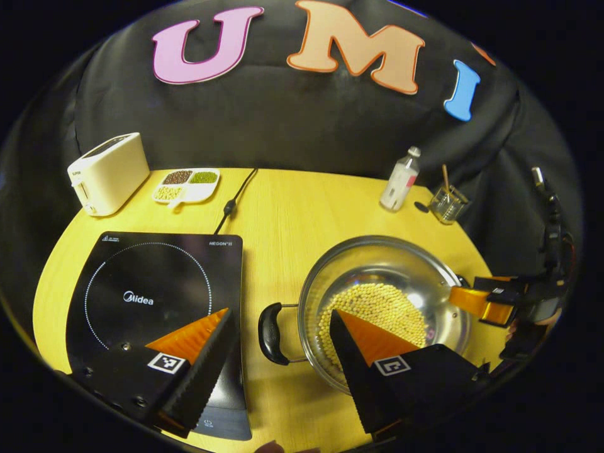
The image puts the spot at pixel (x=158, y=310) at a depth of 16.3cm.
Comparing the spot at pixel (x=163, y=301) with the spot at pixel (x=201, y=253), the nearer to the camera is the spot at pixel (x=163, y=301).
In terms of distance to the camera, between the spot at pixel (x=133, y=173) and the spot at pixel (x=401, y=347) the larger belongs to the spot at pixel (x=133, y=173).
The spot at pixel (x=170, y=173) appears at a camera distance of 43.9cm.
